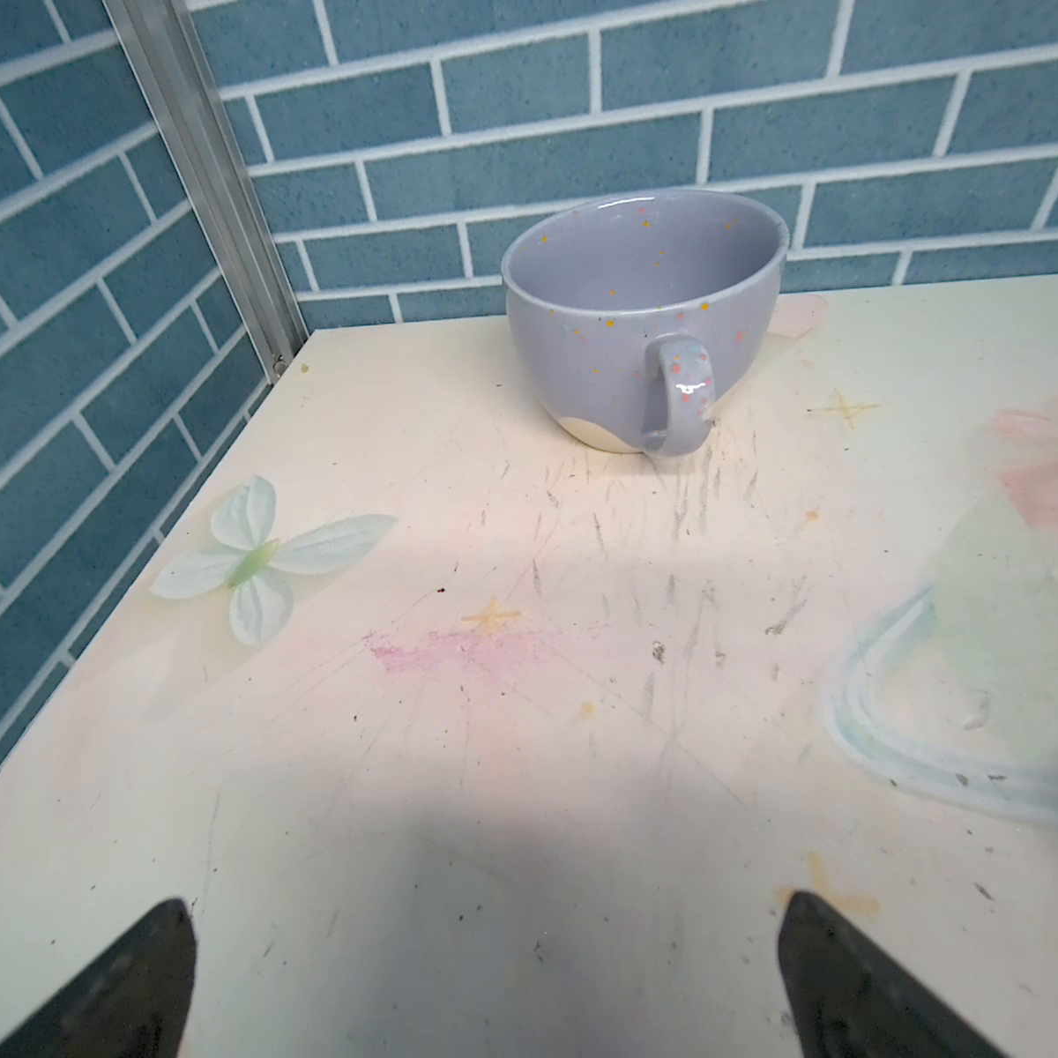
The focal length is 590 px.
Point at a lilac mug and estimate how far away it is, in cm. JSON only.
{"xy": [642, 280], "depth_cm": 31.4}
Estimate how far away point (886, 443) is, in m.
0.268
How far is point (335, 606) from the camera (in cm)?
26.2
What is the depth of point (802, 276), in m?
0.393
